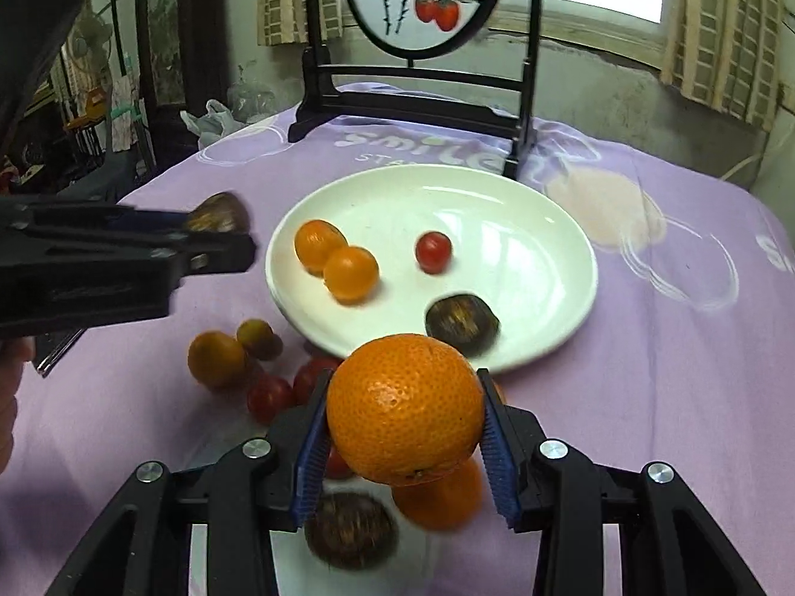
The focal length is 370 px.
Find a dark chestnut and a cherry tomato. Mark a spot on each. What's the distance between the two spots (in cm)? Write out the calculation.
Dark chestnut: at (462, 323), depth ~ 22.0 cm
Cherry tomato: at (433, 251), depth ~ 28.1 cm
Offset across the image ~ 5.0 cm
Depth offset = 28.1 - 22.0 = 6.1 cm
Distance = sqrt(offset across the image**2 + depth offset**2) = sqrt(5.0**2 + 6.1**2) = 7.9 cm
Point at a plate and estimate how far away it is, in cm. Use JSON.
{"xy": [526, 248], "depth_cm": 31.7}
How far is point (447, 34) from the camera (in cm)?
38.8
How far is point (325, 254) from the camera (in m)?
0.274
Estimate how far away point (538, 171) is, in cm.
44.0
